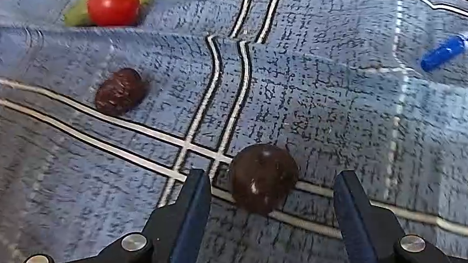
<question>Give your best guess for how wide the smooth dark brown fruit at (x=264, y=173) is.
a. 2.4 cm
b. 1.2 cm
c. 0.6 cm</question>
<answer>a. 2.4 cm</answer>
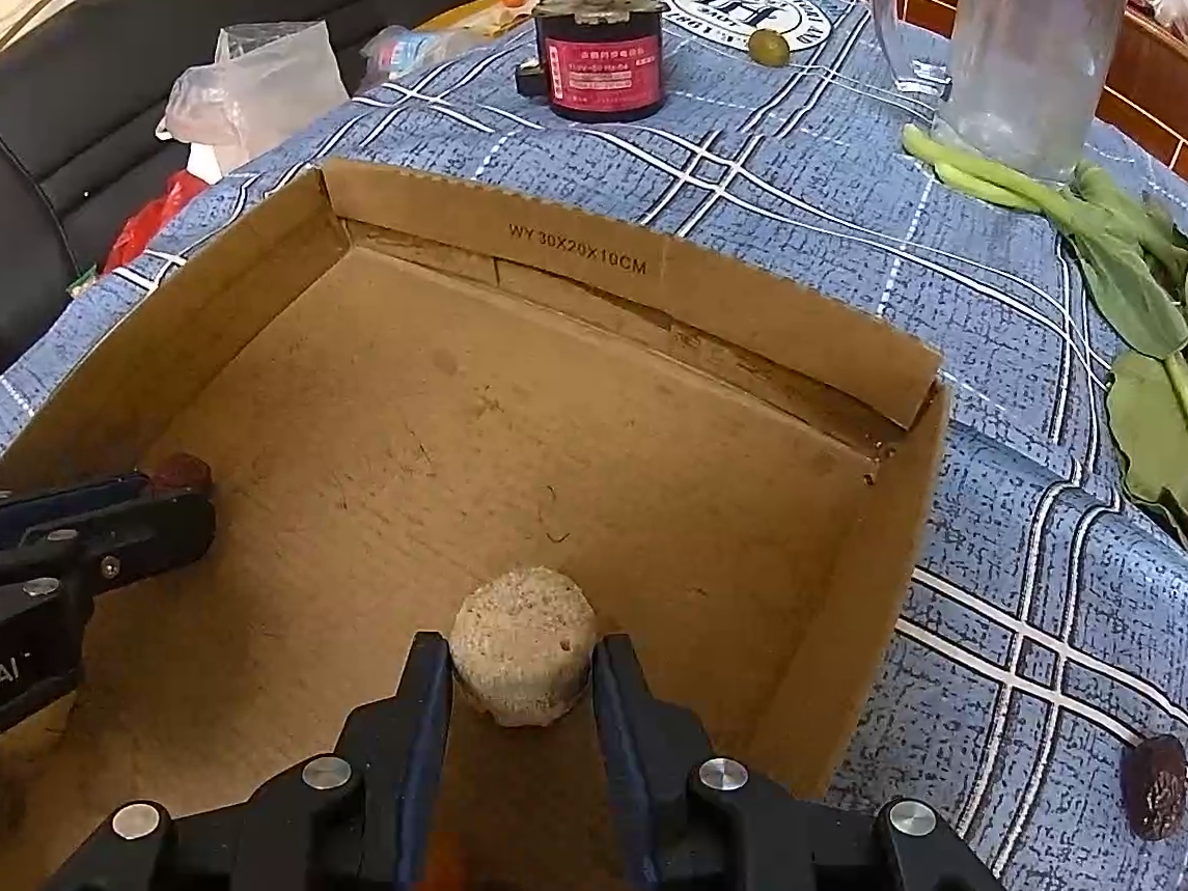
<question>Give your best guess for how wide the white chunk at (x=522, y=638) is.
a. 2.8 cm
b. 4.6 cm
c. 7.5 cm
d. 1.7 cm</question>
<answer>a. 2.8 cm</answer>
